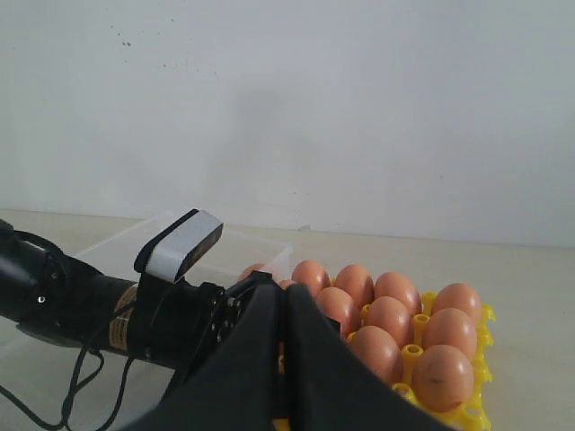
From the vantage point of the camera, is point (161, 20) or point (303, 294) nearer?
point (303, 294)

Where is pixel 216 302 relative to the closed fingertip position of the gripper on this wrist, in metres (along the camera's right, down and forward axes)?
(-0.045, 0.038, 0.174)

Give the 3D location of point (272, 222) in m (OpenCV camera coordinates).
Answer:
(-0.023, 0.043, 0.752)

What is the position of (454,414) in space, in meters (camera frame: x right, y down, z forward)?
(0.111, 0.144, 0.296)

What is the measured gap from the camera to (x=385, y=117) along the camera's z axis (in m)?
0.63

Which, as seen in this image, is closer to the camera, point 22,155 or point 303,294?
point 303,294

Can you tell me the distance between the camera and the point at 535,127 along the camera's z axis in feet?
1.91

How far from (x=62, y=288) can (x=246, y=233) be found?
0.45 metres

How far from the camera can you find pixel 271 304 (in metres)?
0.10

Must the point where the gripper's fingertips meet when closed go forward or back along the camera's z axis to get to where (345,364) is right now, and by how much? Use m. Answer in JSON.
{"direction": "back", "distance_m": 0.042}

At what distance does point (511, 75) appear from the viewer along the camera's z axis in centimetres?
56.4

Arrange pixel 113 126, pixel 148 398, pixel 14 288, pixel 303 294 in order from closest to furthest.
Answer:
pixel 303 294 → pixel 14 288 → pixel 148 398 → pixel 113 126

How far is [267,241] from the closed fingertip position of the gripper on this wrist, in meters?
0.59

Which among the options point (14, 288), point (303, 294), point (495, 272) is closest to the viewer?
point (303, 294)

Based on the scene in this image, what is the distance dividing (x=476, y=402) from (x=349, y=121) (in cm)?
42.6

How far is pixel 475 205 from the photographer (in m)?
0.64

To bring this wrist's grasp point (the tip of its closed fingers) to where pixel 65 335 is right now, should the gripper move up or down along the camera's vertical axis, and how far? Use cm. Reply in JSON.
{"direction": "down", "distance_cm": 6.4}

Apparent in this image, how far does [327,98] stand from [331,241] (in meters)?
0.22

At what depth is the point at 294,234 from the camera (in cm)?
73.4

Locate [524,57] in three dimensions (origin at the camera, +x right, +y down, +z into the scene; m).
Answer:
(0.293, -0.173, 0.552)

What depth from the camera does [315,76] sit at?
2.076 ft

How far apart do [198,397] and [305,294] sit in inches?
1.76

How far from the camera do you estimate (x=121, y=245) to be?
60.1 cm

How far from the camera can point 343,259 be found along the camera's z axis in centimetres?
64.5

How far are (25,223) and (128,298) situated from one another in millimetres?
679

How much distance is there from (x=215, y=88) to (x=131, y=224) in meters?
0.32

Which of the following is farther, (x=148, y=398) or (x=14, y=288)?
(x=148, y=398)
